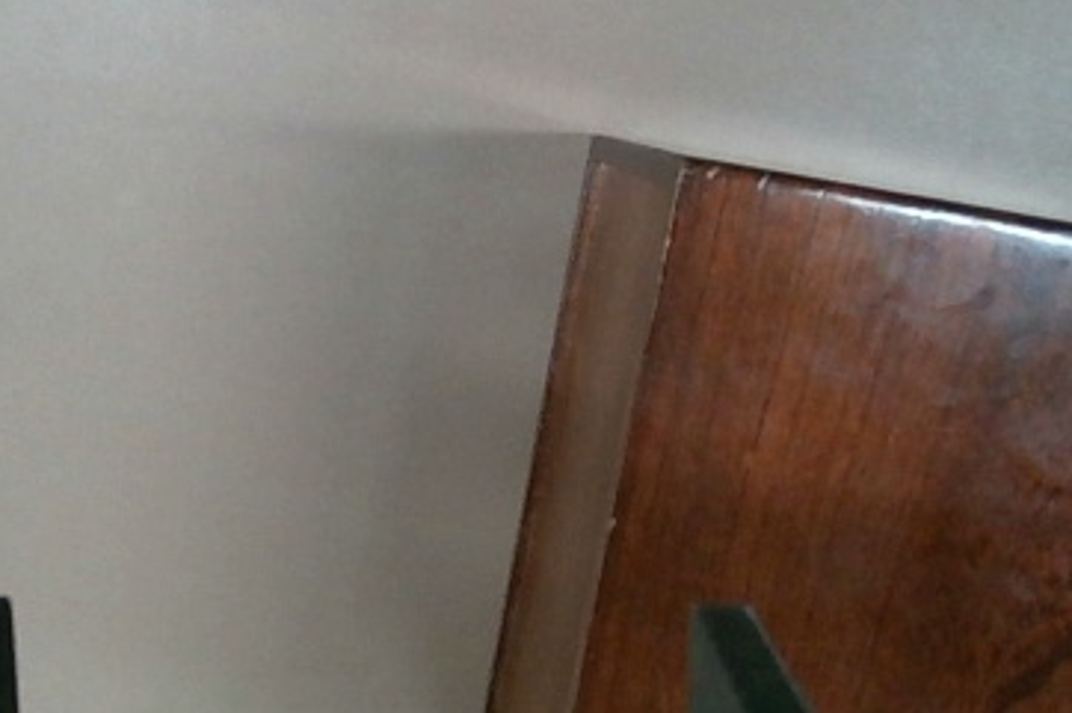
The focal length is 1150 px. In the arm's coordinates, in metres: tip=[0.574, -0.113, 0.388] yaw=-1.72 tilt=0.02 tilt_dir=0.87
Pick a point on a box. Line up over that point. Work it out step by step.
Box: at (952, 548)
Going straight down, the gripper lands at: (420, 297)
Error right in the image ≈ 0.168 m
Error up in the image ≈ -0.053 m
Image right, in the arm's axes = (cos(yaw), sin(yaw)) = (cos(-1.72), sin(-1.72)) = (-0.149, -0.989)
Image up, in the arm's axes = (-sin(yaw), cos(yaw)) = (0.989, -0.149)
Move = error right * image right + error up * image up = 0.168 * (-0.149, -0.989) + (-0.053) * (0.989, -0.149) = (-0.077, -0.158) m
New position = tip + move = (0.574, -0.113) + (-0.077, -0.158) = (0.497, -0.271) m
Length of the move = sqrt((-0.077)^2 + (-0.158)^2) = 0.176 m
Lined up to begin with (within 0.02 m)? 0.176 >= 0.02, so no
